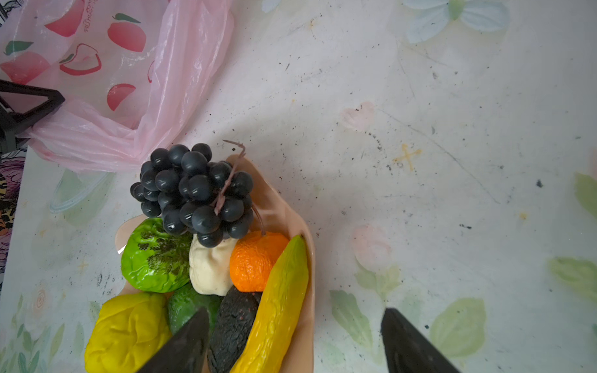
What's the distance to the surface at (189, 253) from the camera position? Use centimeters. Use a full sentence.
In camera coordinates, the surface at (189, 253) has a depth of 20.0 centimeters.
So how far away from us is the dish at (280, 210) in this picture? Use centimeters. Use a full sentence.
The z-distance from the camera to the dish at (280, 210) is 20.0 centimeters.
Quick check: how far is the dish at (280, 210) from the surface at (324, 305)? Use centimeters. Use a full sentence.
As the crow flies, the dish at (280, 210) to the surface at (324, 305) is 9.9 centimeters.
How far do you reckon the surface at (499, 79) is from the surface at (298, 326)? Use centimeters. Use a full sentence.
The vector from the surface at (499, 79) to the surface at (298, 326) has a length of 26.3 centimeters.
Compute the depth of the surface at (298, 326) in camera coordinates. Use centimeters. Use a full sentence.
The depth at the surface at (298, 326) is 16.3 centimeters.
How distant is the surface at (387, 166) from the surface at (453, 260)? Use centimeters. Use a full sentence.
The surface at (453, 260) and the surface at (387, 166) are 9.5 centimeters apart.
